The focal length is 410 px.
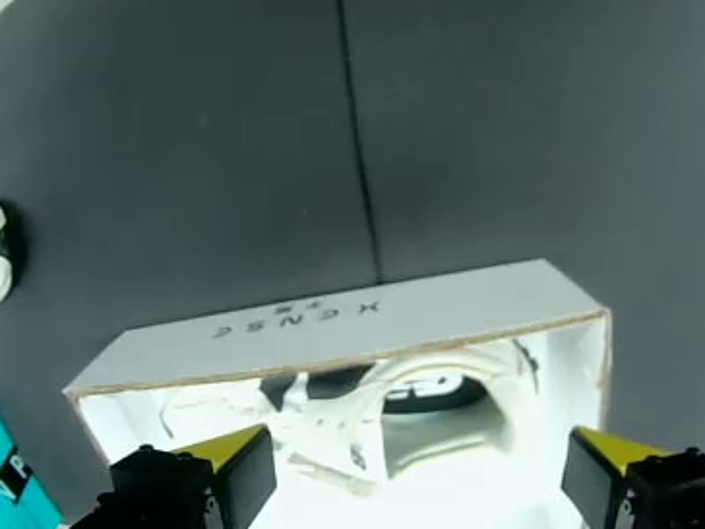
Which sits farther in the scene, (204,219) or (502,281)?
(204,219)

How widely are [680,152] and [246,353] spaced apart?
1.207 feet

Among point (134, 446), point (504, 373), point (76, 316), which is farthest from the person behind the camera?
point (76, 316)

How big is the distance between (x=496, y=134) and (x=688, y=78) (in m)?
0.190

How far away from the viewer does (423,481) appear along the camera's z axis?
0.237 m

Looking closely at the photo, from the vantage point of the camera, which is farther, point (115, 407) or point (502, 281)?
point (115, 407)

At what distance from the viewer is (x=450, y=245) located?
29.2cm

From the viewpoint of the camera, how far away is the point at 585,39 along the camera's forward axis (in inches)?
9.33

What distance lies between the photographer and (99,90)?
0.913 feet

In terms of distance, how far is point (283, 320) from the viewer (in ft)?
0.925

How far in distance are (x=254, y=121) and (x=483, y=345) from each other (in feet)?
0.711

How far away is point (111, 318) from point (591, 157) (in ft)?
1.420

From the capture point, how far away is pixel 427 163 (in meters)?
0.278

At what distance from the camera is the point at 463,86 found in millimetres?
259

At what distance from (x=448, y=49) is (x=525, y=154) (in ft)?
0.309

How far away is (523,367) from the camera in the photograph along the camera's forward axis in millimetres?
222

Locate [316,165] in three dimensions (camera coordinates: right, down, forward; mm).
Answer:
(-27, -70, 284)

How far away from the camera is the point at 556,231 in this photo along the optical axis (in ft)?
0.924

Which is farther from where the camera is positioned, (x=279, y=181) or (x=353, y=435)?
(x=279, y=181)

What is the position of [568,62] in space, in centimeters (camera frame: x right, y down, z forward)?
(15.2, -15.2, 24.5)

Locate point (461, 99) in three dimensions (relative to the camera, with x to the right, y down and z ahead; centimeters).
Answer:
(7.3, -11.6, 26.2)

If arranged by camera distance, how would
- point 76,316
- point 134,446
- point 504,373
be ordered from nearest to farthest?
point 504,373, point 134,446, point 76,316

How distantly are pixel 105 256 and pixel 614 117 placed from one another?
1.432 feet
